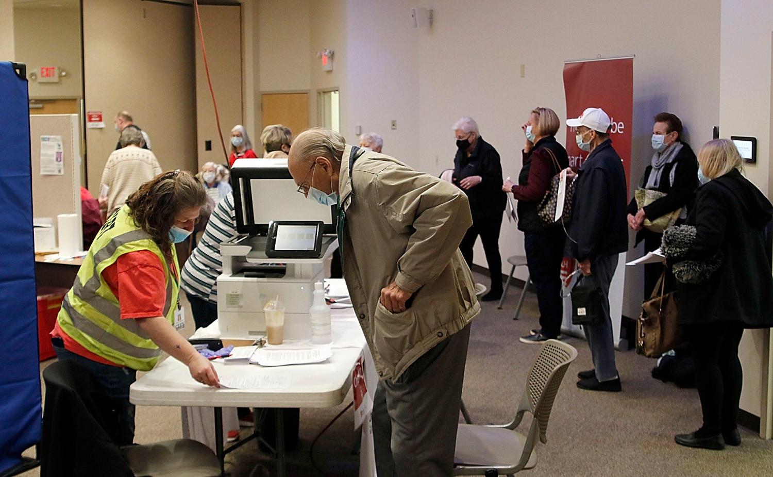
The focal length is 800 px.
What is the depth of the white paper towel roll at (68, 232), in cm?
538.7
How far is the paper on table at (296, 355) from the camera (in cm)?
273.2
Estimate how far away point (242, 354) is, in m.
2.762
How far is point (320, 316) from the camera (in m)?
2.889
